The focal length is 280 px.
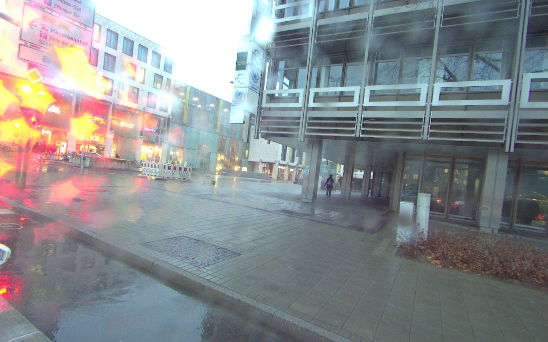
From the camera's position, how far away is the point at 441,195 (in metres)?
13.9

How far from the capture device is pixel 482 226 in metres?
10.8

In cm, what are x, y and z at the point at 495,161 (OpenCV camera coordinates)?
(835, -64, 1066)

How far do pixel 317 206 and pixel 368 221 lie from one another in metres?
3.18

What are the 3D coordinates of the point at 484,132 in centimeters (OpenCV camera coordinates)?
(714, -151, 960)

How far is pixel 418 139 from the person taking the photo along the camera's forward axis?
34.8 feet

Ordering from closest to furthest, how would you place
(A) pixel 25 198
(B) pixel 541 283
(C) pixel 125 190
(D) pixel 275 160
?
(B) pixel 541 283 → (A) pixel 25 198 → (C) pixel 125 190 → (D) pixel 275 160

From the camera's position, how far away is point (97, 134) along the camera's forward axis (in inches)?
1830

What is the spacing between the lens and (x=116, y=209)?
7.36 m

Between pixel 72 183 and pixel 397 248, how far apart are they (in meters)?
12.7

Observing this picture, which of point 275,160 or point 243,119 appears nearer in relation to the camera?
point 243,119

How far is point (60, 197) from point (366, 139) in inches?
451

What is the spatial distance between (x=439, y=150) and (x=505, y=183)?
280 cm

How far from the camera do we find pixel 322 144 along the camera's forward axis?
14387mm

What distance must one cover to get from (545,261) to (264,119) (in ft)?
37.6

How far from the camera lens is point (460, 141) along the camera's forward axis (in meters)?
10.3

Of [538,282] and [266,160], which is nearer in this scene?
[538,282]

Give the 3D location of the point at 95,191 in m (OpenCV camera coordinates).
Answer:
(-6.79, 0.45, 10.64)

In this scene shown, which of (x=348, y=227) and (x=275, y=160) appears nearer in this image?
(x=348, y=227)

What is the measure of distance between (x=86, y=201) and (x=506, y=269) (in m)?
10.6

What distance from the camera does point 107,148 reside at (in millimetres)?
44564

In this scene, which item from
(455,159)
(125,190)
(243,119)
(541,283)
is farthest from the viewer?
(243,119)

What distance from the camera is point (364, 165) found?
29383mm
